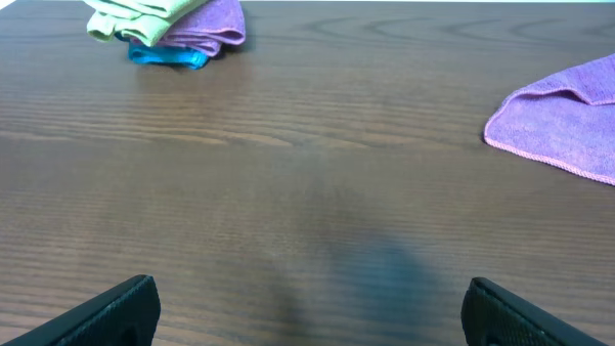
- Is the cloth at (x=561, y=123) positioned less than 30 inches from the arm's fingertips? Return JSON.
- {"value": true}
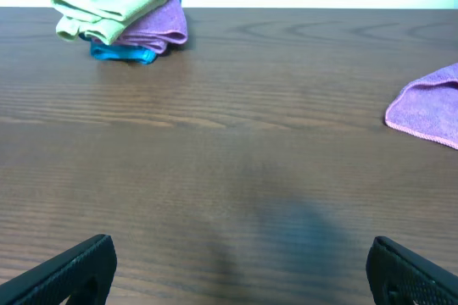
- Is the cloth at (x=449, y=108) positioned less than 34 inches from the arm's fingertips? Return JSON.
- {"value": true}
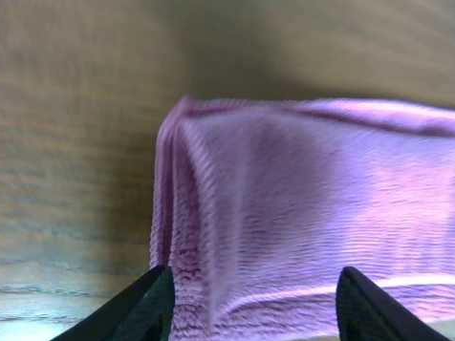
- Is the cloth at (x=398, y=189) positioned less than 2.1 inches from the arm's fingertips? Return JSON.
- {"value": false}
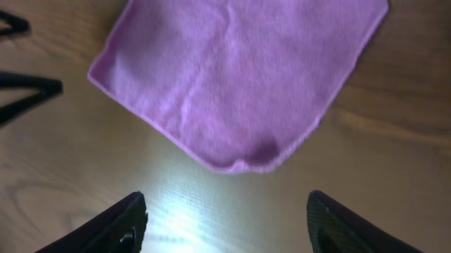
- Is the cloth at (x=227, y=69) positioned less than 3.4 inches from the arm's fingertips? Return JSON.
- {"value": false}
